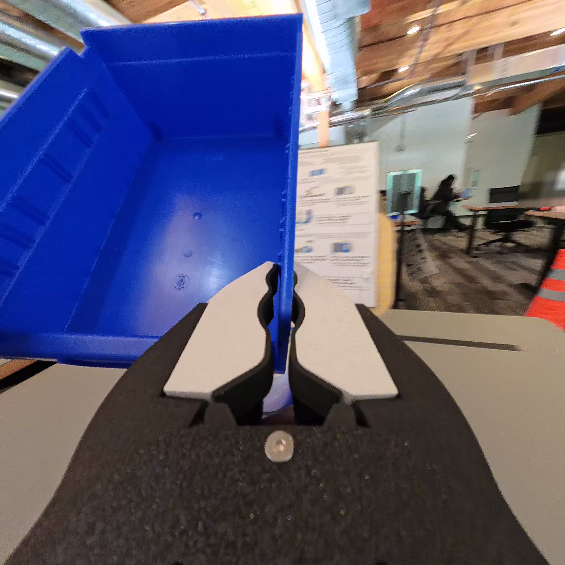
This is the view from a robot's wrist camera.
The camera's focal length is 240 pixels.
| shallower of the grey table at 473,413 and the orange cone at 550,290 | the grey table |
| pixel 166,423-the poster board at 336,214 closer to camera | pixel 166,423 |
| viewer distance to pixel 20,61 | 250.8 cm |
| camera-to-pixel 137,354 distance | 13.5 cm |
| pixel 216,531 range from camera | 3.9 cm |
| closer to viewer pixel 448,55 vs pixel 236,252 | pixel 236,252 |
